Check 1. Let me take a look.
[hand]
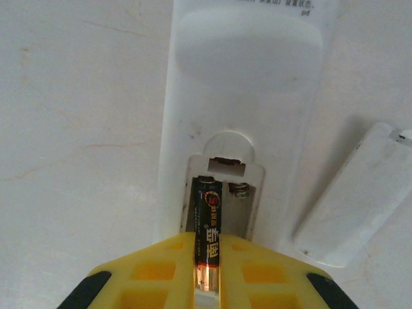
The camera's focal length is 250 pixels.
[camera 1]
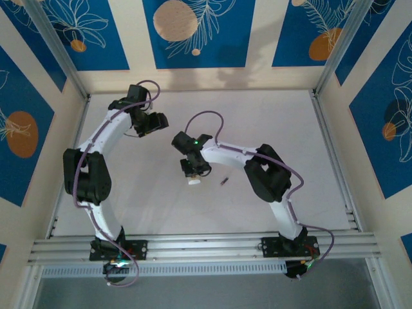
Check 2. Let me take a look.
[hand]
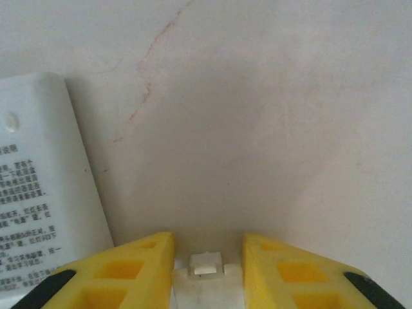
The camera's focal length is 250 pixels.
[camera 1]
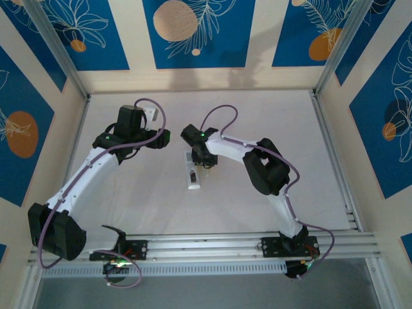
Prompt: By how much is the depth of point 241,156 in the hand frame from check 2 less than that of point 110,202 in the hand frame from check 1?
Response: 29 mm

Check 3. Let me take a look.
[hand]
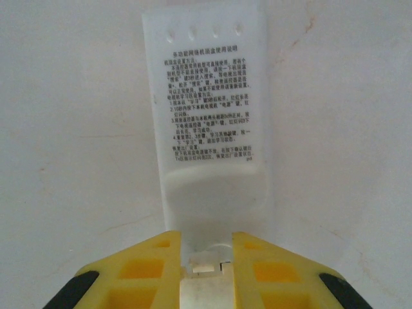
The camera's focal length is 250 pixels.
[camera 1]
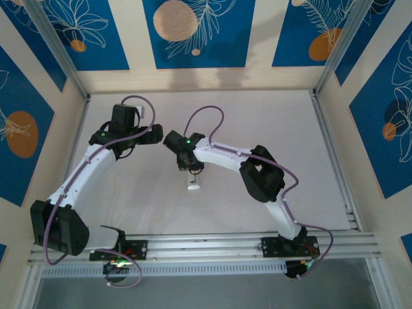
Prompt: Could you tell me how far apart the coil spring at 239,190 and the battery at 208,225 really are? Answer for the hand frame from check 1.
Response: 16 mm

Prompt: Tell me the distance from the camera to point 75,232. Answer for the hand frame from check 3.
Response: 131 mm

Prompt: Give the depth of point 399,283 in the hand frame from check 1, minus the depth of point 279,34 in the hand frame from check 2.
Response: 31 mm

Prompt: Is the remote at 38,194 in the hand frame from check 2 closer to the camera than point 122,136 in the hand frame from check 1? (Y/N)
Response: Y

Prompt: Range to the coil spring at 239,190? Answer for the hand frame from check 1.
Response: 87 mm

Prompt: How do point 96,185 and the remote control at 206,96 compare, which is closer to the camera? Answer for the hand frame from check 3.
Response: the remote control at 206,96

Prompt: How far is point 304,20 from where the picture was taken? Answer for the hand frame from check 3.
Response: 108 mm

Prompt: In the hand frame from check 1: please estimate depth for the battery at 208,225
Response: 84 mm

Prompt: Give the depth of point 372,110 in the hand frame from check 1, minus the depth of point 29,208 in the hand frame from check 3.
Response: -41 mm

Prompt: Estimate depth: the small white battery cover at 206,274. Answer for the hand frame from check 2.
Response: 87 mm

